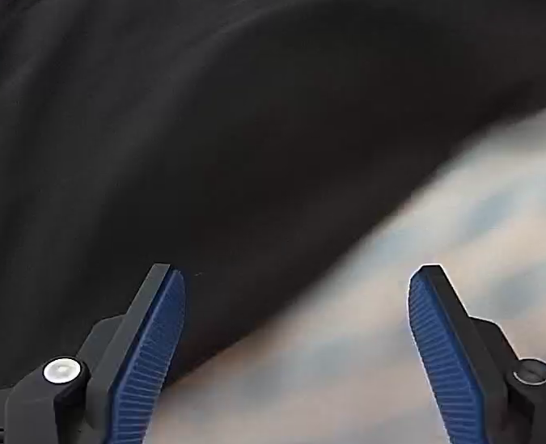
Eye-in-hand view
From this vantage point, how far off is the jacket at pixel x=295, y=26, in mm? 193
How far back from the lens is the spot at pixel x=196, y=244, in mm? 183
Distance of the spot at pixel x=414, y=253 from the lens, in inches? 6.3
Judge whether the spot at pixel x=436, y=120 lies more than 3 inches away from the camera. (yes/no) yes
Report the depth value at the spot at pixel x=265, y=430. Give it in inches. 6.0
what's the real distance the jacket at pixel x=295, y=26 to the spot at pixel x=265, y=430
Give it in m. 0.154
